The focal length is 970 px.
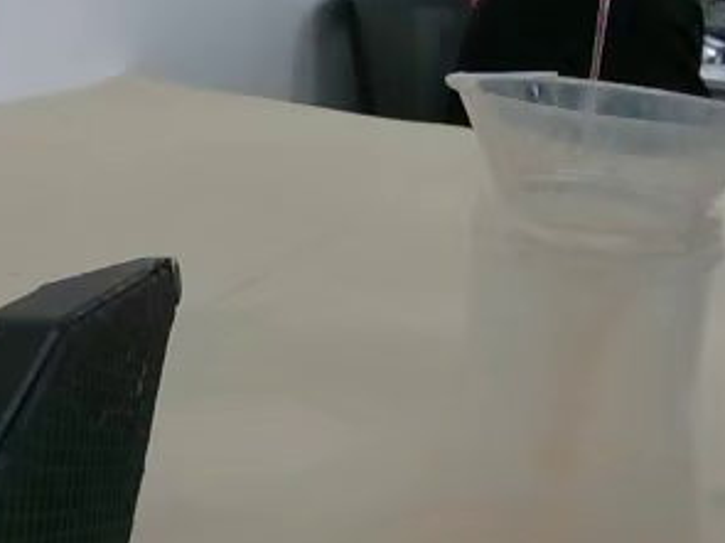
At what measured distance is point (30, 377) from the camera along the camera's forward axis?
2.76 inches

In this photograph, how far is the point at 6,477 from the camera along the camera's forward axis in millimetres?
64

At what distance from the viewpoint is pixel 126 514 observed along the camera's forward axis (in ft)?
0.29

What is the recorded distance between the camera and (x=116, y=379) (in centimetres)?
8.5

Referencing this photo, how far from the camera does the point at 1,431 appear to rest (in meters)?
0.07

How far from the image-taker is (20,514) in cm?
6.7

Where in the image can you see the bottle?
(576, 455)
